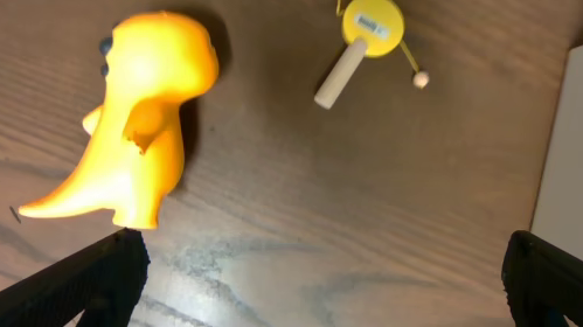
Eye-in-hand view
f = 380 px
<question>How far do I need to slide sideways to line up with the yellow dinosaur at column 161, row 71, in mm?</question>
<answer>Left 96 mm.</answer>
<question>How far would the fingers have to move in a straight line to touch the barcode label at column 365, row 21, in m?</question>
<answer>0.23 m.</answer>
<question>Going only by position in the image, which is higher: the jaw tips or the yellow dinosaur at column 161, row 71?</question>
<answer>The yellow dinosaur at column 161, row 71.</answer>
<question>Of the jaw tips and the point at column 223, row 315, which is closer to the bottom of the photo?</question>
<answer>The point at column 223, row 315.</answer>
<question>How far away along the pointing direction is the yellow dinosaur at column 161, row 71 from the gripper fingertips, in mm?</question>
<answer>149 mm.</answer>
